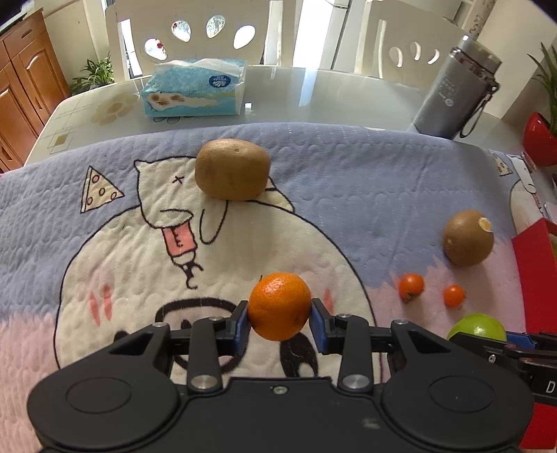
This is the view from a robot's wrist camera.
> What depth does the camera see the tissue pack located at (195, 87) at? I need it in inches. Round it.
The tissue pack located at (195, 87) sits about 11 inches away.
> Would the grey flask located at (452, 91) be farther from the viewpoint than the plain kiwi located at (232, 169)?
yep
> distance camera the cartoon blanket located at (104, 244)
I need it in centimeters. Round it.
Roughly 20 centimeters.
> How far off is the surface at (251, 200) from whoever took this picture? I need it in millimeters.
Close to 233 millimeters.
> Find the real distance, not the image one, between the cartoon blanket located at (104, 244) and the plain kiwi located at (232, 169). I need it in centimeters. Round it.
Around 14 centimeters, point to point.
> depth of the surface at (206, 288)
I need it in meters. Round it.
Somewhere near 0.20 meters.
